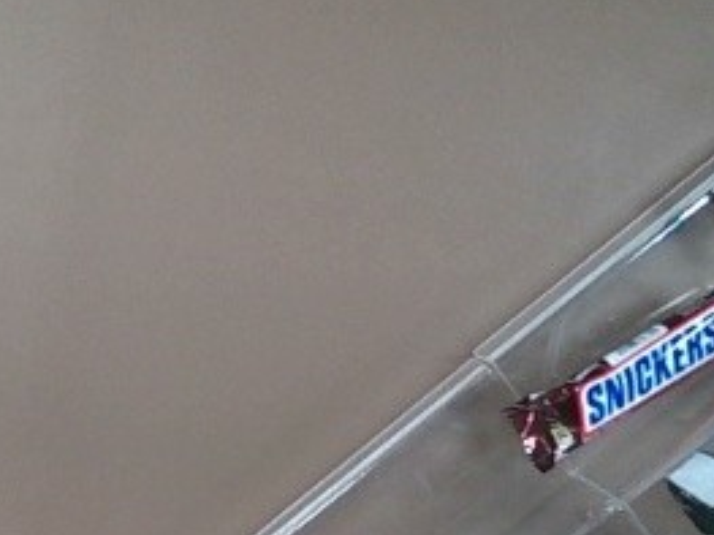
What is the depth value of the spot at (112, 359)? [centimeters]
Approximately 57.2 cm

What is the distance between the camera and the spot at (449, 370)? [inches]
Approximately 23.5 in

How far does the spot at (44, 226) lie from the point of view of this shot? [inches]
Approximately 22.3 in

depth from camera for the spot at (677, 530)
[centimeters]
Approximately 57.4 cm

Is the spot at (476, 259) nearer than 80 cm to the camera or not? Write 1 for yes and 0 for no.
1

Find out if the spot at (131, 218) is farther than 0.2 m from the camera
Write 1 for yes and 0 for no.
1

